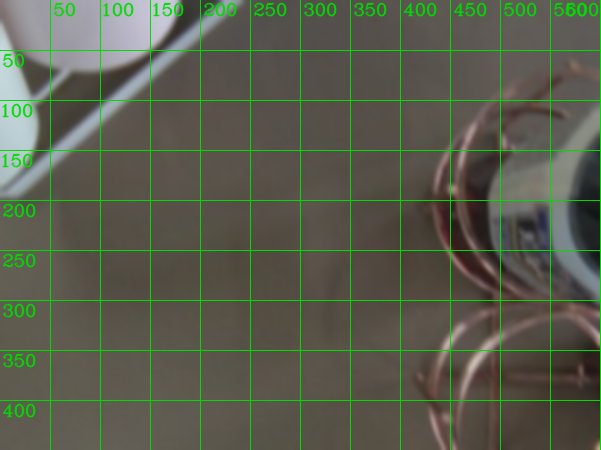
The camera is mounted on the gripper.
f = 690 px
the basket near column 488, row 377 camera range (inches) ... 14
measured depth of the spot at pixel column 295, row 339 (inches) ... 14
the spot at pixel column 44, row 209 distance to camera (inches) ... 15
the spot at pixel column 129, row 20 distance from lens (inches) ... 11
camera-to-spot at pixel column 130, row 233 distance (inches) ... 15
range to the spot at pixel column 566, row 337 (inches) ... 14
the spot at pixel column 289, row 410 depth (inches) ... 14
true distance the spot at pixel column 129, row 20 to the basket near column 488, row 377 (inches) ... 9
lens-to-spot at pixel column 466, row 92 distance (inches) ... 14
